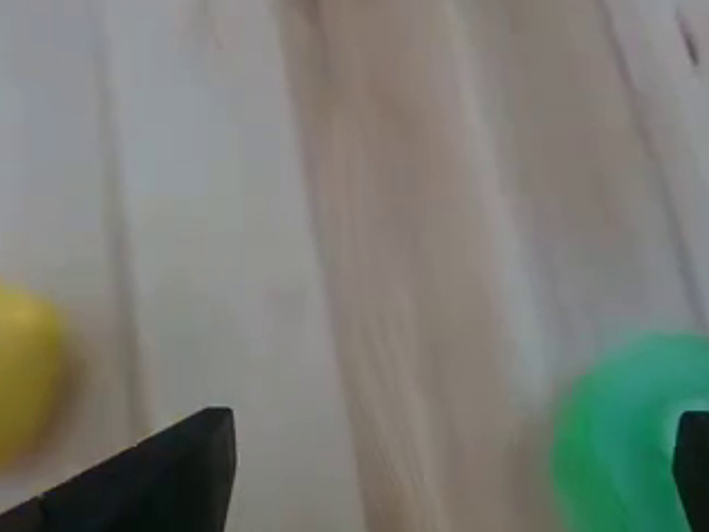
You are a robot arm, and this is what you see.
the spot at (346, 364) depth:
16 centimeters
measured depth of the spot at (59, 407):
16 centimeters
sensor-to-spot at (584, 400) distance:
12 centimeters
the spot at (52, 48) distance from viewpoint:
19 centimeters
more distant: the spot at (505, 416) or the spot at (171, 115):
the spot at (171, 115)
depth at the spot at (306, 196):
17 centimeters
